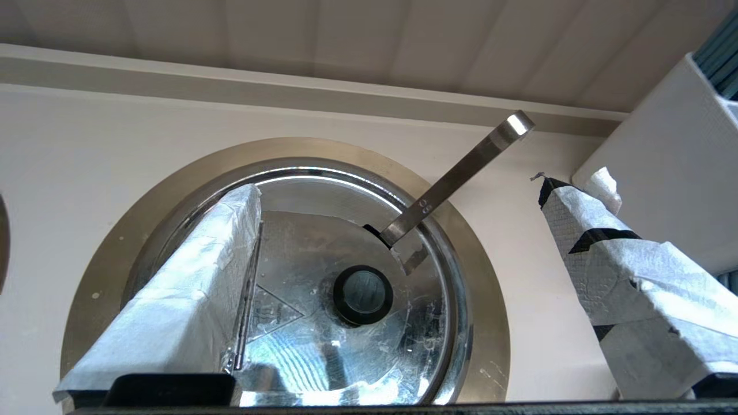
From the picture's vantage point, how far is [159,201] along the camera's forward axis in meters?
0.27

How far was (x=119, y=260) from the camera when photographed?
0.804 feet

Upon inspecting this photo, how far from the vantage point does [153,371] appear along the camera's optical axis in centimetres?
6.3

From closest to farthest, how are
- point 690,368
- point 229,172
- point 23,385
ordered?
point 690,368
point 23,385
point 229,172

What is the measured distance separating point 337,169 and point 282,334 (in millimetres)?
145

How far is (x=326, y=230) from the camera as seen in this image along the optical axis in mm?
296

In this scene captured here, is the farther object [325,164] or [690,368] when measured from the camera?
[325,164]

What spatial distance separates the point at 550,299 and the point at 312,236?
0.667 ft

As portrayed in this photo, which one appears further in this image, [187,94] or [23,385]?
[187,94]

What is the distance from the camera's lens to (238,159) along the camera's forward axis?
12.14 inches

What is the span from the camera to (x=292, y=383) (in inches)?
9.23

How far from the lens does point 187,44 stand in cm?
31.2

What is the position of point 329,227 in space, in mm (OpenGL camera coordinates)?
(-33, -15, -298)

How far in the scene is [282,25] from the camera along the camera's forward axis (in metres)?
0.31

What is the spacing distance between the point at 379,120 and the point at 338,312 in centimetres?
19.5

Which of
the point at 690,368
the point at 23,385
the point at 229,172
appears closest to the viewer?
the point at 690,368

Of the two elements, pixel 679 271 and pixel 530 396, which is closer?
pixel 679 271

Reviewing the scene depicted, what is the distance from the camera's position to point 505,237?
0.33 metres

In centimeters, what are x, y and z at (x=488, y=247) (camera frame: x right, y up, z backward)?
(10.1, -3.3, -32.2)

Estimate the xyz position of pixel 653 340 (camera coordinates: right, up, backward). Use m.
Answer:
(0.057, -0.027, -0.075)

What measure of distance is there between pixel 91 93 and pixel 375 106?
0.24m

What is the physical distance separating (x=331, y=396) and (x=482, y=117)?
0.984ft

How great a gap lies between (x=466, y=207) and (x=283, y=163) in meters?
0.17
